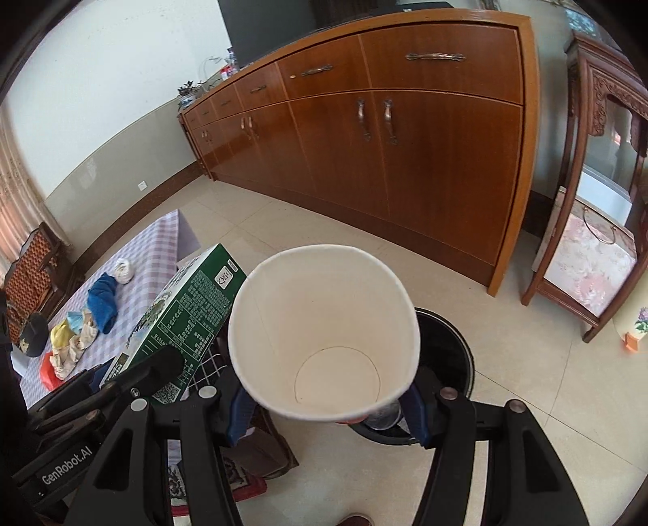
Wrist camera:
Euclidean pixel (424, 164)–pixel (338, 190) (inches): 15.8
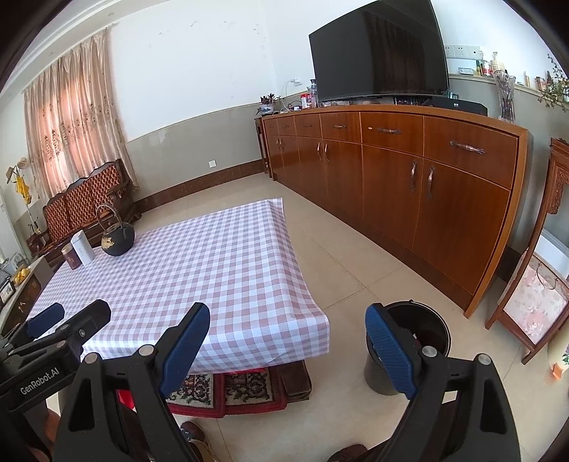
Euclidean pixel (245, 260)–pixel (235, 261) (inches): 1.0
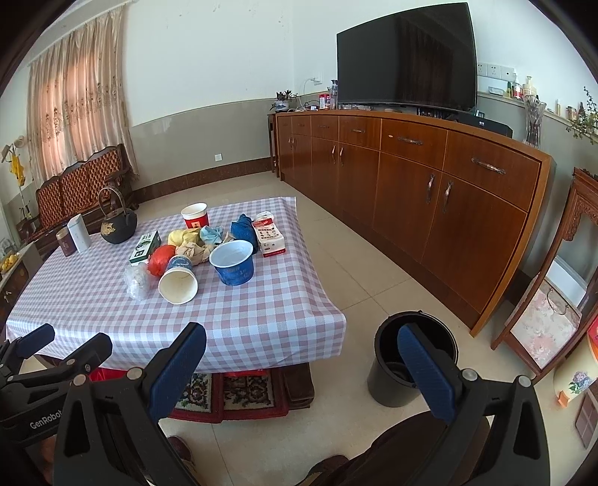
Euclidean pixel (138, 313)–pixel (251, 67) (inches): 117.0
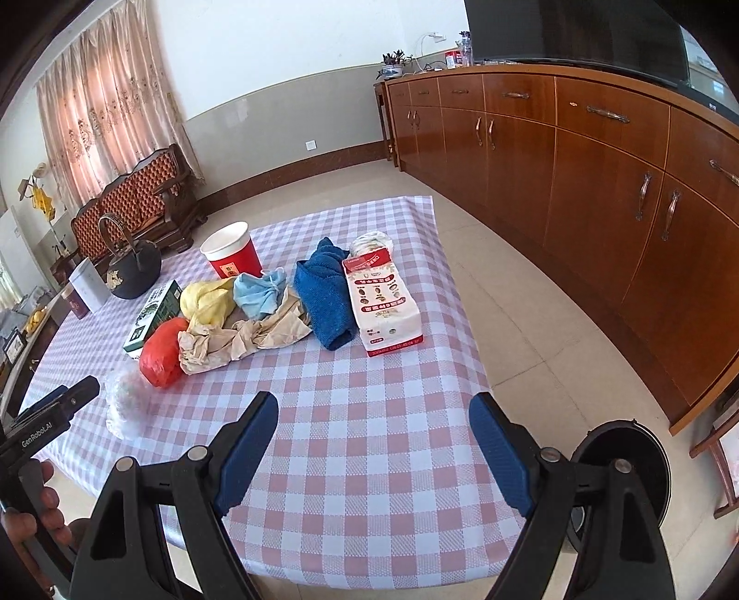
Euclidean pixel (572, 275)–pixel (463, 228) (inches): 23.7
